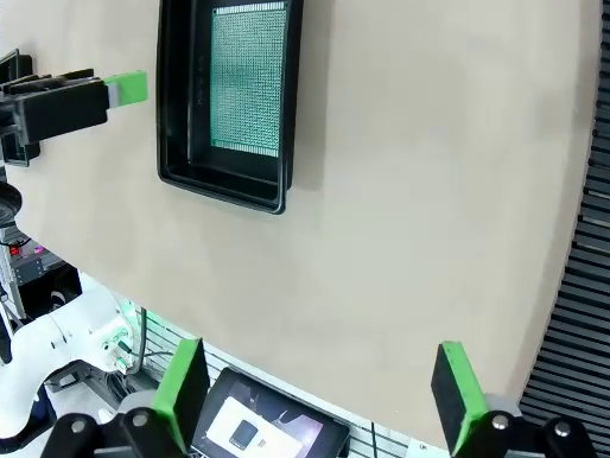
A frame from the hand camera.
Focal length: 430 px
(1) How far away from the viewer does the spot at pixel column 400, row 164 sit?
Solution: 10.8 in
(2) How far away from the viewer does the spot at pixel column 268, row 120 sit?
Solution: 12.6 in
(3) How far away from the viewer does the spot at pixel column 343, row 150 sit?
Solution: 11.6 in
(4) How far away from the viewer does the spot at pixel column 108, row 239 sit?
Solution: 20.6 in
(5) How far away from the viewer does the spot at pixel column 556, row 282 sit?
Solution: 9.3 in
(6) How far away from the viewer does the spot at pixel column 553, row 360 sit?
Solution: 9.2 in
